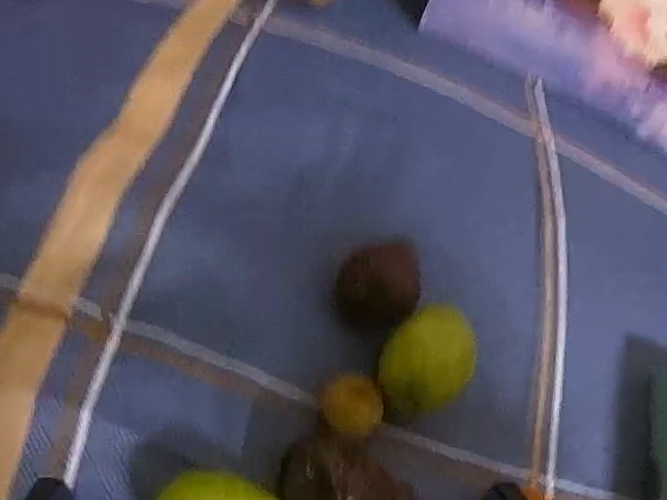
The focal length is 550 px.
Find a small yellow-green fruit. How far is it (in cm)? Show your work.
Pixel: (351, 404)
Edges: (321, 406), (383, 406)
Size in pixels = 383 − 321 = 62 px
Physical size ≈ 2.3 cm
Distance = focal length × physical size / size in pixels = 550 × 2.3 / 62 = 20.4 cm
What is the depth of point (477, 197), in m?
0.274
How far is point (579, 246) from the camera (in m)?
0.278
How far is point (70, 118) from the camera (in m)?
0.244
